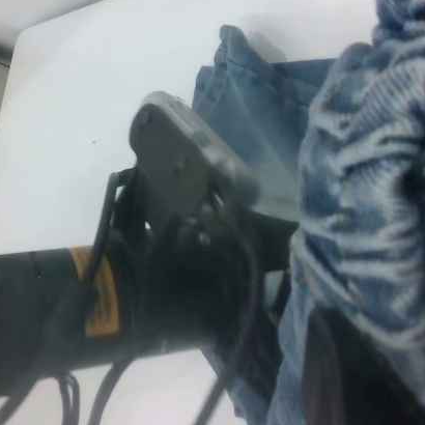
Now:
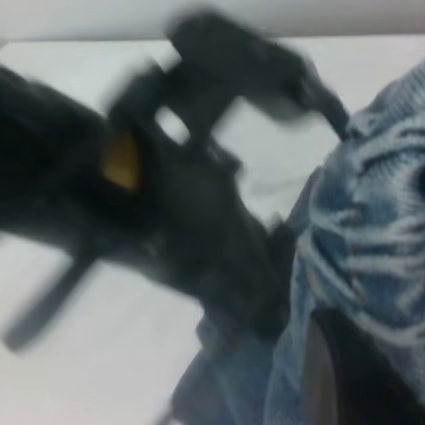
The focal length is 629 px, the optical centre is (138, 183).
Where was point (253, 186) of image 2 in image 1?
[181, 88]
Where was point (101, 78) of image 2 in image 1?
[85, 35]
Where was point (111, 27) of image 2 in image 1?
out of view
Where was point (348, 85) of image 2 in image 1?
out of view
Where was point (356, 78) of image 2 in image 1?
out of view
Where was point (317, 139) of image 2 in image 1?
[214, 38]
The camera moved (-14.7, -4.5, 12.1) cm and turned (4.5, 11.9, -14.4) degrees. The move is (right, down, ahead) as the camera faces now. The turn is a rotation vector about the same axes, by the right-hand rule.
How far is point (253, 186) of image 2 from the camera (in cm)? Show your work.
In image 1: (181, 88)
Lens distortion: small
With the camera's turn undone = (181, 88) rotated by (-4.5, -11.9, 14.4) degrees = (67, 135)
Disparity in x = 67 - 253 = -186 px
Pixels from centre = 67 - 138 = -71 px
Depth = (focal length * move right - pixels from centre * move ahead) / disparity = (629 * (-14.7) - (-71) * 12.1) / (-186) = (-9246.3 - (-859.1)) / (-186) = -8387.2 / (-186) = 45.1 cm
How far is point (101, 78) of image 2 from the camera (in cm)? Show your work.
In image 1: (85, 35)
Lens distortion: small
With the camera's turn undone = (85, 35) rotated by (-4.5, -11.9, 14.4) degrees = (-14, 57)
Disparity in x = -14 - 101 = -115 px
Pixels from centre = -14 - 138 = -152 px
Depth = (focal length * move right - pixels from centre * move ahead) / disparity = (629 * (-14.7) - (-152) * 12.1) / (-115) = (-9246.3 - (-1839.2)) / (-115) = -7407.1 / (-115) = 64.4 cm
